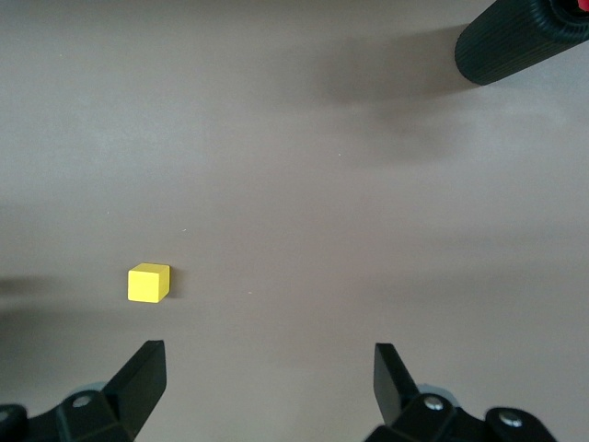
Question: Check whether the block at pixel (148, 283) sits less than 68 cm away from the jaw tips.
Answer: Yep

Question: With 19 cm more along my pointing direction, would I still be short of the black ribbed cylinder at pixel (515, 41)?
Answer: Yep

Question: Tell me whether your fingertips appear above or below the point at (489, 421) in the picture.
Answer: Above

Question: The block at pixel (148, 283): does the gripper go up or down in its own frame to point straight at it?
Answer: Down

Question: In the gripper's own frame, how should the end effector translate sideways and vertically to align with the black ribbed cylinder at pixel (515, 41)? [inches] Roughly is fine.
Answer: Right: 10 in, up: 9 in

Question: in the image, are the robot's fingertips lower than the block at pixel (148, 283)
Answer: Yep

